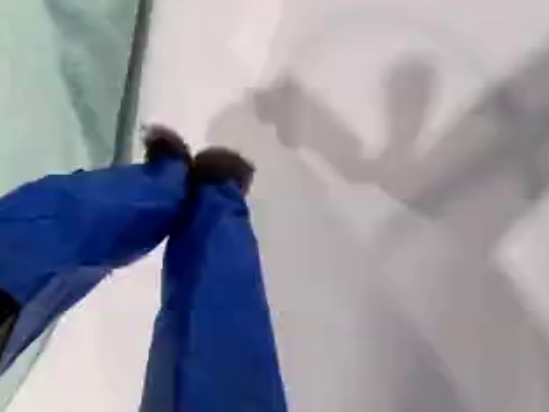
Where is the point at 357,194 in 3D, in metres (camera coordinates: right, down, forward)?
(0.018, -0.002, 0.192)

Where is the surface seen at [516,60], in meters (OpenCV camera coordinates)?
(0.045, -0.027, 0.171)

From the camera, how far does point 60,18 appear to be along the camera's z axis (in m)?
0.241

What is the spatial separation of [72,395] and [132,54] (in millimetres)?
104

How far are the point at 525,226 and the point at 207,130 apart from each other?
8.1 cm

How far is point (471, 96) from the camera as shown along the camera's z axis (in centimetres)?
17.6

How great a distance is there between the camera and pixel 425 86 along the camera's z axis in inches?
7.15

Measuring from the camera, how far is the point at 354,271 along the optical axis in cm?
19.4

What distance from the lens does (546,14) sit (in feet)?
0.549

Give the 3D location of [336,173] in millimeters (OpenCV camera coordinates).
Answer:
(14, -7, 195)

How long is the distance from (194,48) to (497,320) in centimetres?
9.7

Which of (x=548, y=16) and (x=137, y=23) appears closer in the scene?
(x=548, y=16)

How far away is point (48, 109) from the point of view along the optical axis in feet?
0.813

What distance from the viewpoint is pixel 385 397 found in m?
0.192

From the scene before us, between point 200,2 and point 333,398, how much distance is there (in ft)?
0.331

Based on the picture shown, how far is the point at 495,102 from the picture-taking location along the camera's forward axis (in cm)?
17.4

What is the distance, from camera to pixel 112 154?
0.234 m

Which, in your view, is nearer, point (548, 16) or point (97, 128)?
point (548, 16)

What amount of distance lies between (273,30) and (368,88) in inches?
1.12

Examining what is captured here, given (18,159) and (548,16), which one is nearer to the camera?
(548,16)

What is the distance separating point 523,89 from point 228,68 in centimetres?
7.1
